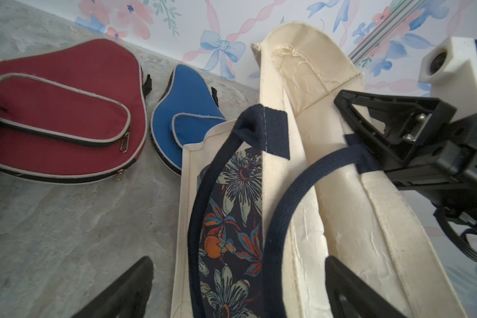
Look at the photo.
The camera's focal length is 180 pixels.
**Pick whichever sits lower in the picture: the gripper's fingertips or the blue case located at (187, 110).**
the gripper's fingertips

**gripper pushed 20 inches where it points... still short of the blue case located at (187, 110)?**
no

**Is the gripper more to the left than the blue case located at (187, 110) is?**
no

